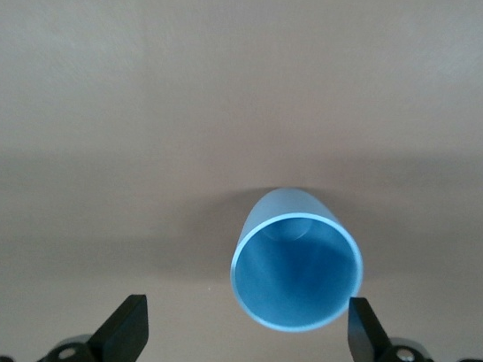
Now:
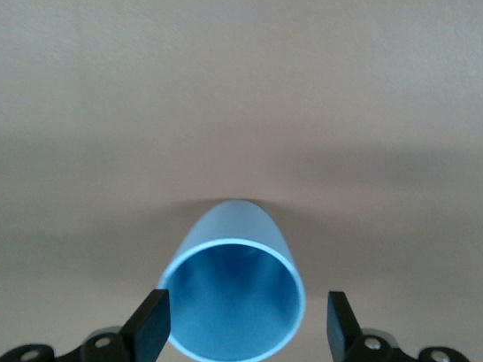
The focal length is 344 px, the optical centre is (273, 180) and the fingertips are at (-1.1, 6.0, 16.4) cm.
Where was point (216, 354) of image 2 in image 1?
[280, 320]
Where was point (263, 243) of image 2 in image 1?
[321, 216]
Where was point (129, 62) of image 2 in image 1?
[189, 65]
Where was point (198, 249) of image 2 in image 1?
[263, 225]
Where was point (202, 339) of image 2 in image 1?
[266, 308]
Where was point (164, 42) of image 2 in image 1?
[220, 46]
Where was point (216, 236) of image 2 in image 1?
[278, 213]
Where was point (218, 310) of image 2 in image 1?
[280, 282]
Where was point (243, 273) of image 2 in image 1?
[301, 248]
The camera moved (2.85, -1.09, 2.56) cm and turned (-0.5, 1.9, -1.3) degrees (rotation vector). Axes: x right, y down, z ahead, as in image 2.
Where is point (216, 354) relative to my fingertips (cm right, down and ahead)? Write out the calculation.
In image 1: (280, 320)
Lens distortion: small
Corrected for the turn = (280, 320) rotated by (0.5, -1.9, 1.3) degrees = (265, 317)
Disparity in x = 265 − 216 = 49 px
Pixels from centre = 265 − 273 = -8 px
Depth = (focal length × move right − pixels from centre × move ahead) / disparity = (344 × 2.85 − (-8) × 2.56) / 49 = (980.4 − (-20.48)) / 49 = 1000.88 / 49 = 20.4 cm
Right of the camera = (x − centre x) × depth / focal length = (216 − 273) × 20.4 / 344 = -3.4 cm
Down from the camera = (y − centre y) × depth / focal length = (354 − 180) × 20.4 / 344 = 10.3 cm
Offset = (right, down, depth) − fingertips = (-3.4, 10.3, 20.4) − (-1.1, 6.0, 16.4) = (-2.3, 4.3, 4.0) cm
Between the fingers? no
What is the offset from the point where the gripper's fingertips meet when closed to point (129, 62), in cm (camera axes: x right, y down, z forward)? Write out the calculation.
In image 1: (189, 65)
Lens distortion: small
Corrected for the turn = (189, 65) rotated by (0.5, -1.9, 1.3) degrees = (179, 59)
Disparity in x = 179 − 129 = 50 px
Pixels from centre = 179 − 273 = -94 px
Depth = (focal length × move right − pixels from centre × move ahead) / disparity = (344 × 2.85 − (-94) × 2.56) / 50 = (980.4 − (-240.64)) / 50 = 1221.04 / 50 = 24.4 cm
Right of the camera = (x − centre x) × depth / focal length = (129 − 273) × 24.4 / 344 = -10.2 cm
Down from the camera = (y − centre y) × depth / focal length = (62 − 180) × 24.4 / 344 = -8.4 cm
Offset = (right, down, depth) − fingertips = (-10.2, -8.4, 24.4) − (-1.1, 6.0, 16.4) = (-9.1, -14.4, 8.0) cm
Between the fingers? no
